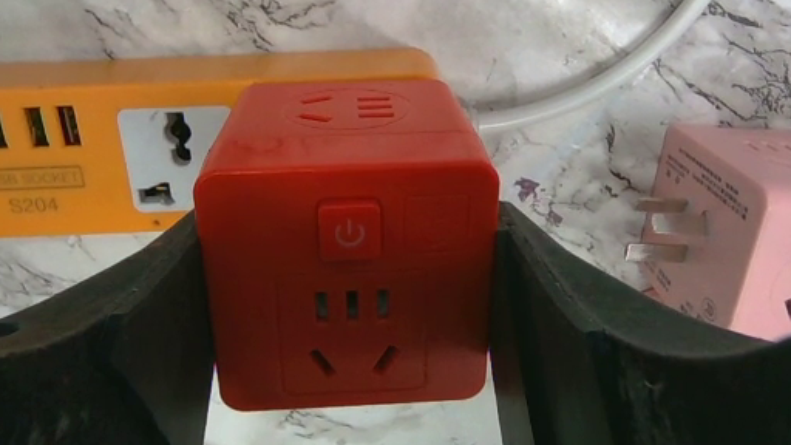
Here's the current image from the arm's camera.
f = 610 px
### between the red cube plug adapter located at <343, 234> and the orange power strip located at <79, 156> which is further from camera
The orange power strip.

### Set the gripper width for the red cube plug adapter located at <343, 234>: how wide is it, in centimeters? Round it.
6 centimeters.

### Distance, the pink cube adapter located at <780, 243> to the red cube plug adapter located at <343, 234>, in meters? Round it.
0.13 meters.

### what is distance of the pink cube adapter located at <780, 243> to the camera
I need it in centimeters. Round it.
17 centimeters.

